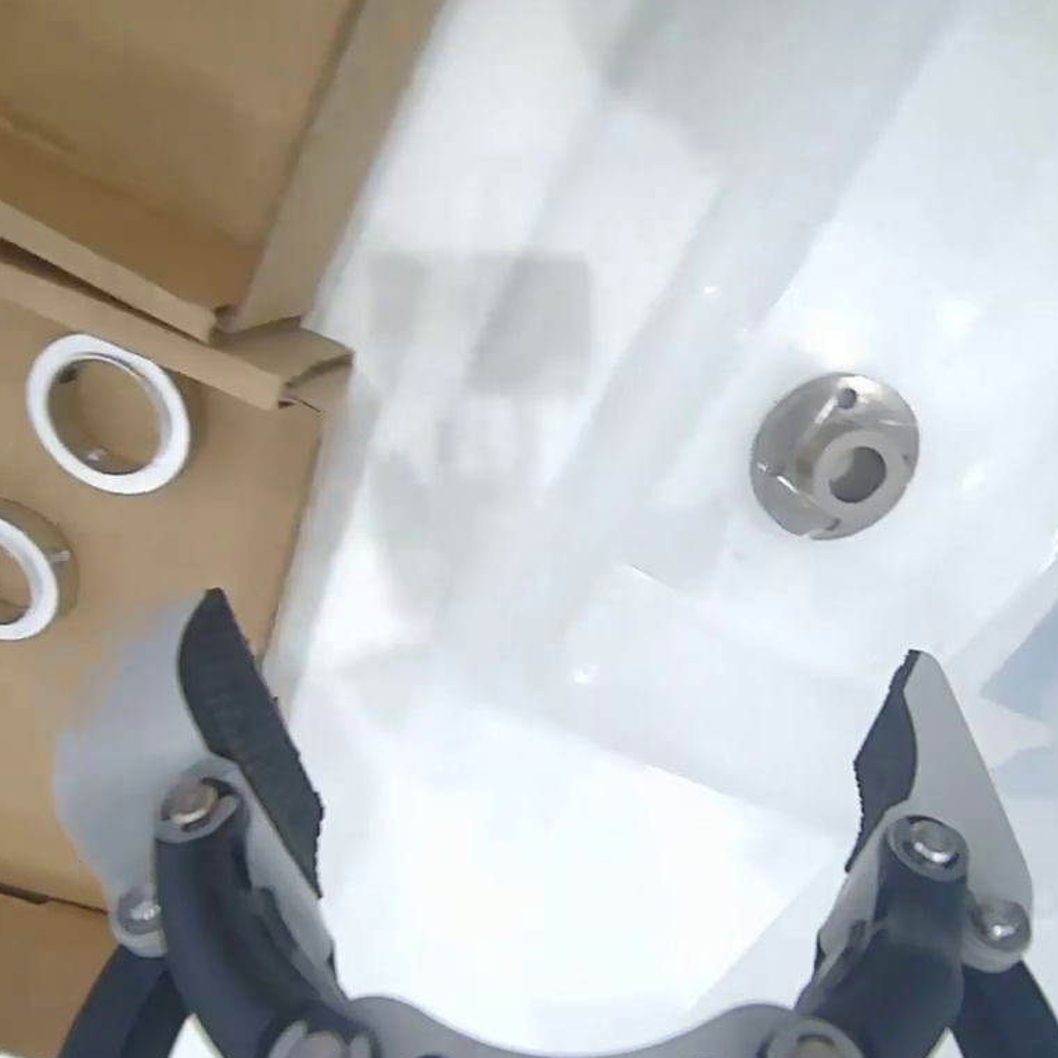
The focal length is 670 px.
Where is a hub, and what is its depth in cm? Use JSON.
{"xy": [834, 450], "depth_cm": 20.6}
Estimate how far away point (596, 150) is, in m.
0.19
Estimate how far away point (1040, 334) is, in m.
0.21
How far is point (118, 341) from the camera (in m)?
0.14
